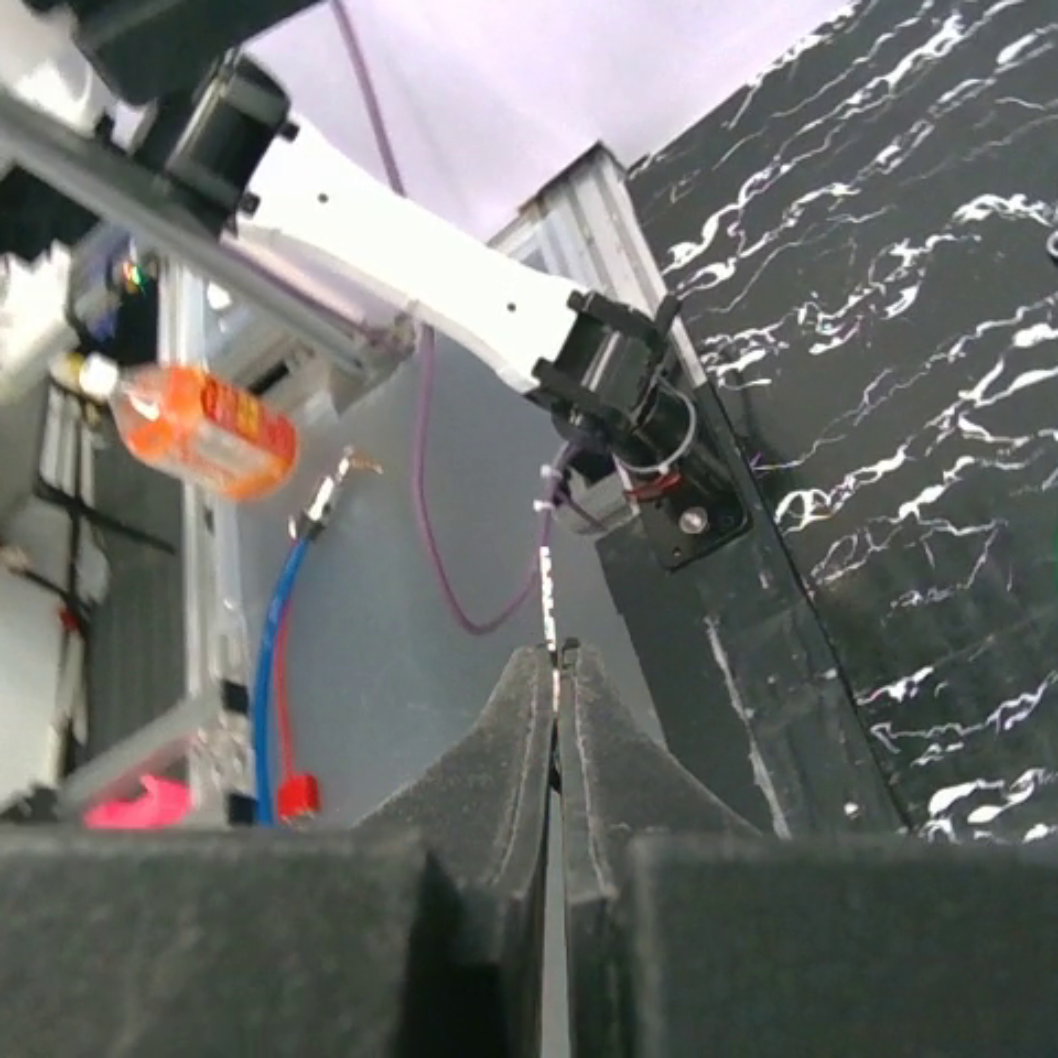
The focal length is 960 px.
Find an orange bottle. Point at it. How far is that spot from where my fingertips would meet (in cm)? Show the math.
Where the fingertips would meet: at (558, 661), depth ~ 14.9 cm
Orange bottle: at (201, 430), depth ~ 86.3 cm
Ahead = object depth - fingertip depth = 86.3 - 14.9 = 71.4 cm
Right of the fingertips ~ -33.2 cm
Down from the fingertips ~ -11.7 cm
Straight-line distance = sqrt(ahead**2 + right**2 + down**2) = sqrt(71.4**2 + (-33.2)**2 + (-11.7)**2) = 79.6 cm
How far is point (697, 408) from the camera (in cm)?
66.1
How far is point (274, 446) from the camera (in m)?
0.931
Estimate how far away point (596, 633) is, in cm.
67.3
